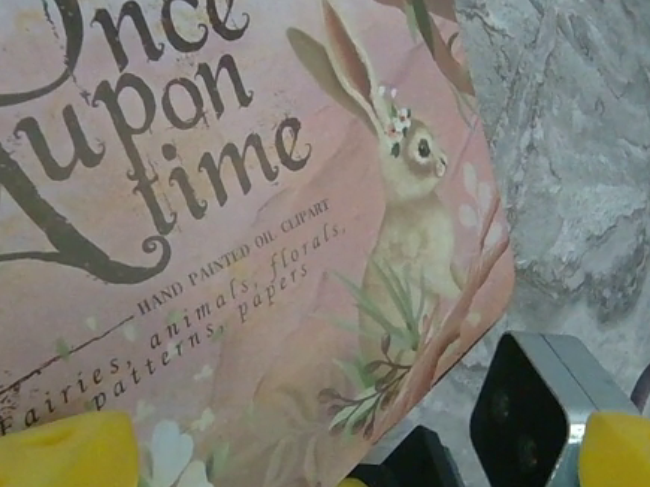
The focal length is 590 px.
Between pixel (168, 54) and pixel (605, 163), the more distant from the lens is pixel (605, 163).
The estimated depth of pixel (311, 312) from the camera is 12.4 centimeters.
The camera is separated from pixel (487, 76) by 30.8 centimeters.
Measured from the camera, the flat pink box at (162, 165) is 10.1 centimeters away.
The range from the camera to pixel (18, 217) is 8.7 centimeters.
